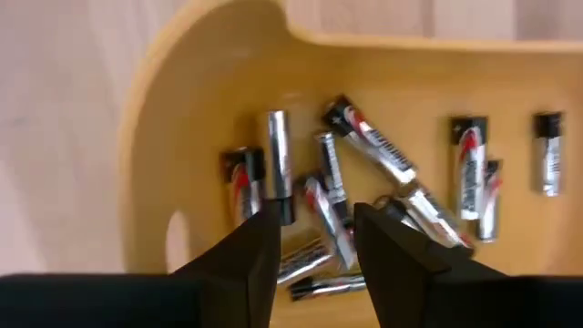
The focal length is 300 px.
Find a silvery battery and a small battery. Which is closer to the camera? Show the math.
Silvery battery: at (486, 233), depth: about 14.9 cm
Small battery: at (243, 163), depth: about 12.4 cm
Compare the depths: 12.4 < 14.9
Answer: small battery
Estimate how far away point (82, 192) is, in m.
0.123
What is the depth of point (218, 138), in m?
0.127
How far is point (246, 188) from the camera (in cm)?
12.5
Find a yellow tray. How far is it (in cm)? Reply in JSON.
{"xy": [438, 82], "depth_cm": 14.0}
